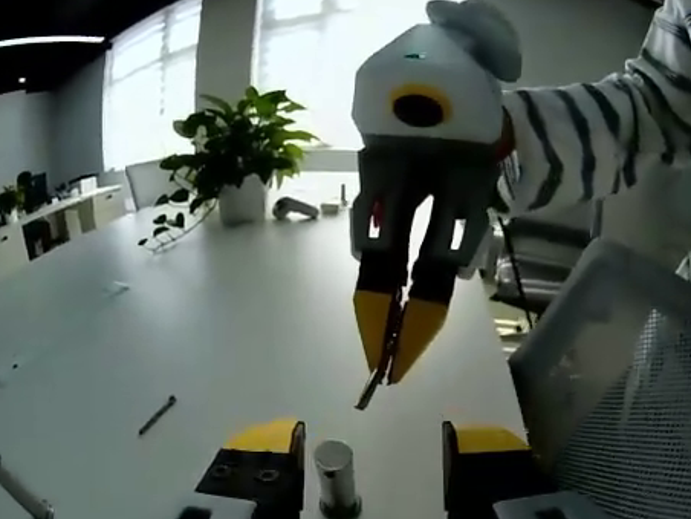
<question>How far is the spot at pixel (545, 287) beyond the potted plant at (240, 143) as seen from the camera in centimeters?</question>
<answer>My estimate is 31.3cm.</answer>
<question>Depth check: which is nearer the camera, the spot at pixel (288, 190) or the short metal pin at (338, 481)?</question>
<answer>The short metal pin at (338, 481) is nearer.</answer>
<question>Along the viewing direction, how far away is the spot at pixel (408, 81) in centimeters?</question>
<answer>The depth is 11.9cm.</answer>
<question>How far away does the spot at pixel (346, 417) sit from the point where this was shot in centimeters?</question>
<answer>24.0cm, roughly.</answer>
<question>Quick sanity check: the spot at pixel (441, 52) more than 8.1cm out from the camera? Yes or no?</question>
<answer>yes</answer>
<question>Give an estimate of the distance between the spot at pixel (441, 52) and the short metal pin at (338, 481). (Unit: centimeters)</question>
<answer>roughly 20.7cm</answer>
